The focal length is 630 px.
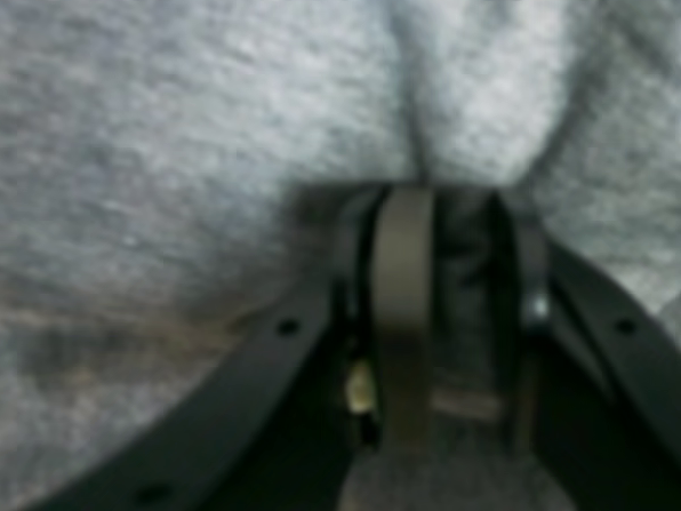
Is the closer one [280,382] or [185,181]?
[280,382]

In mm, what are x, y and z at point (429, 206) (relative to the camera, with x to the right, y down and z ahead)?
(14, -8, 97)

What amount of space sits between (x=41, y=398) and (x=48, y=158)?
0.041 m

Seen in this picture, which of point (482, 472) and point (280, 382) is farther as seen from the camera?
point (482, 472)

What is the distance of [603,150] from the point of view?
9.8cm

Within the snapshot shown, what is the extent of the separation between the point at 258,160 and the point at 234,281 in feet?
0.069

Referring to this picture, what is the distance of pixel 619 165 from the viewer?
0.097 m

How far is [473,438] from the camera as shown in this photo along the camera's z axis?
4.16 inches

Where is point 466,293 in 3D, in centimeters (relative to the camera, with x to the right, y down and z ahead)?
(2.1, 0.6, 10.1)

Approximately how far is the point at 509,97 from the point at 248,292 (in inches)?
2.18

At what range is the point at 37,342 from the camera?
0.390 ft

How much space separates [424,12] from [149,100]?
0.047 m

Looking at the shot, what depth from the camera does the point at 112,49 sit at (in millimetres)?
107

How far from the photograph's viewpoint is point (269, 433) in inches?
2.69

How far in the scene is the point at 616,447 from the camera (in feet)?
0.216

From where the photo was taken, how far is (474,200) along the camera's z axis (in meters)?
0.103

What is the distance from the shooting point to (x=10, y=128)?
111 mm

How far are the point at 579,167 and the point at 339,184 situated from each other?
0.131 ft

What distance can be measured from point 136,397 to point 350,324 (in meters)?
0.045

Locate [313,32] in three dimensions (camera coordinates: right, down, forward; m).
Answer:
(-0.004, -0.036, 0.106)
